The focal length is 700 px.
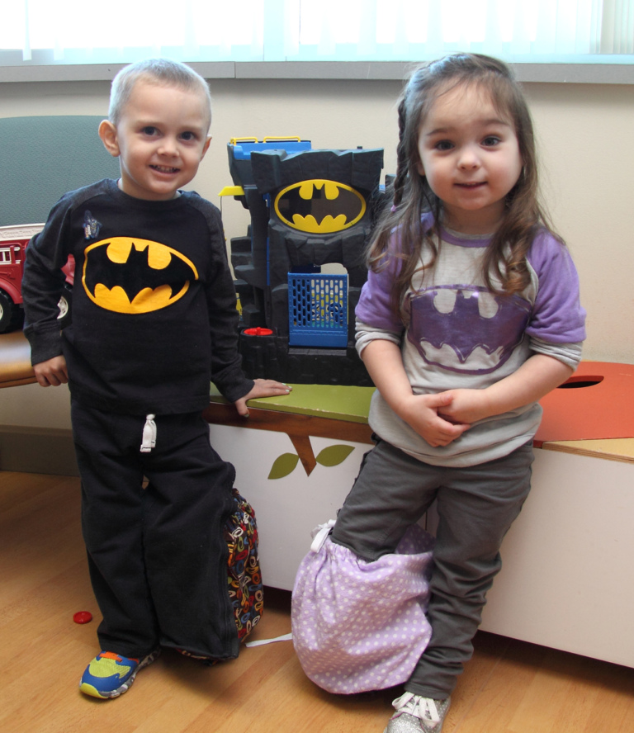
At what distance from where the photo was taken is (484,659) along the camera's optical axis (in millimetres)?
1076

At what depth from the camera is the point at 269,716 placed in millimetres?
948

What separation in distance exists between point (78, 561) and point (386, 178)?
908mm

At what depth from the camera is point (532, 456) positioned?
917 millimetres

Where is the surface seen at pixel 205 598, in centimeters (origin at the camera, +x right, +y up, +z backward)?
(-16, -33, -98)

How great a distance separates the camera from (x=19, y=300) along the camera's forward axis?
1295mm

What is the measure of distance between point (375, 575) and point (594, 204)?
0.87 metres

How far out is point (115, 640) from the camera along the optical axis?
3.36 feet

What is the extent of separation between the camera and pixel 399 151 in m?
0.92

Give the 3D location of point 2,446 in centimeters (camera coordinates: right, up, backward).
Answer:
(-78, -20, -172)

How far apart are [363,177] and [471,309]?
296mm

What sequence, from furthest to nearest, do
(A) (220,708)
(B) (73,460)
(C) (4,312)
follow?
1. (B) (73,460)
2. (C) (4,312)
3. (A) (220,708)

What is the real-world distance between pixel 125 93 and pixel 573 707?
1033 mm

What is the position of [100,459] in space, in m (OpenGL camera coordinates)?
(-0.30, -0.13, -0.96)

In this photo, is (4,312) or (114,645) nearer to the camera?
(114,645)

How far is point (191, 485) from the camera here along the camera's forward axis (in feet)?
3.21

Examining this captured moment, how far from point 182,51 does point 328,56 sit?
0.32 metres

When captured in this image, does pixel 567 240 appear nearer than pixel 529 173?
No

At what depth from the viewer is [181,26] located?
1457 millimetres

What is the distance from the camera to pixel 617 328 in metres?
1.40

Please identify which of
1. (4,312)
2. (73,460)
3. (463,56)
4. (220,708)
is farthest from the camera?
(73,460)

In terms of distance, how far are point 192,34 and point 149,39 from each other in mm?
99

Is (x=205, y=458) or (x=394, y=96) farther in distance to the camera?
(x=394, y=96)
